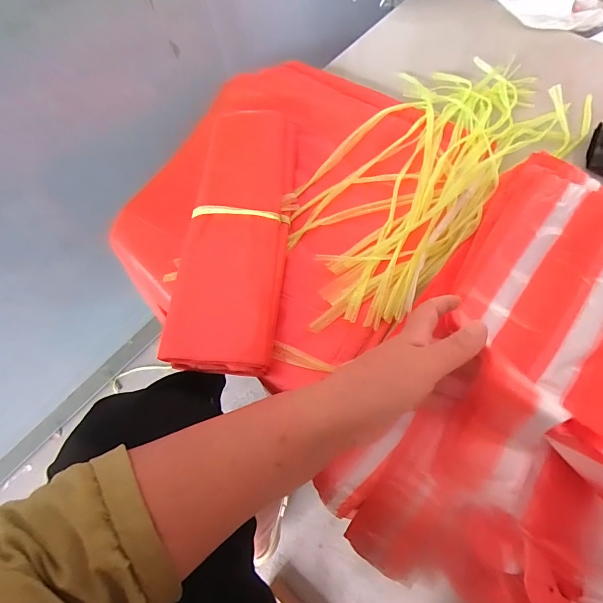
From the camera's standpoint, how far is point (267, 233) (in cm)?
45.3

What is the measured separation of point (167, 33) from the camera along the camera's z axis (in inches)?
20.14

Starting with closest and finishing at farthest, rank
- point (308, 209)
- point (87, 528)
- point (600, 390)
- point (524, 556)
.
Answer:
point (87, 528) → point (524, 556) → point (600, 390) → point (308, 209)

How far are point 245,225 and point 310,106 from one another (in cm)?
25.9

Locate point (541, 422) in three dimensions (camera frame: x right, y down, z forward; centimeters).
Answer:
(16.9, 8.5, 25.8)

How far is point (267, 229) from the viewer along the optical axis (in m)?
0.46

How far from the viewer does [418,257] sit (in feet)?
1.51

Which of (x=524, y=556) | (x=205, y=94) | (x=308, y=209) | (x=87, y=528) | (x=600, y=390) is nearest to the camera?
(x=87, y=528)

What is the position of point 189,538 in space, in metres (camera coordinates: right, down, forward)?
(-0.075, 0.159, 0.247)

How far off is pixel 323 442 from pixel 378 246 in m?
0.29

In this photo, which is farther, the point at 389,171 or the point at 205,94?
the point at 205,94

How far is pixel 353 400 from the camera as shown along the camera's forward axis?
9.72 inches

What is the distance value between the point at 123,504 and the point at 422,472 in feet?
0.82

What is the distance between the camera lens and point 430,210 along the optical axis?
484 millimetres

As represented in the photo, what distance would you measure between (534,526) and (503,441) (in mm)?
80

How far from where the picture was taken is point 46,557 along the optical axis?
0.727 ft

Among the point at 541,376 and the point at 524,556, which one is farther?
the point at 541,376

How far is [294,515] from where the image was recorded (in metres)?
0.75

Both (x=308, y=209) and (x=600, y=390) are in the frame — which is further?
(x=308, y=209)

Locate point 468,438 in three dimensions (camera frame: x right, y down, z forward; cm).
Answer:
(14.6, 12.0, 32.2)

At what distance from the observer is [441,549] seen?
13.43 inches

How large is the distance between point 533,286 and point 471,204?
15.9 centimetres

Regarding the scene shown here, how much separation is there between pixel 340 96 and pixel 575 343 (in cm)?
47.9
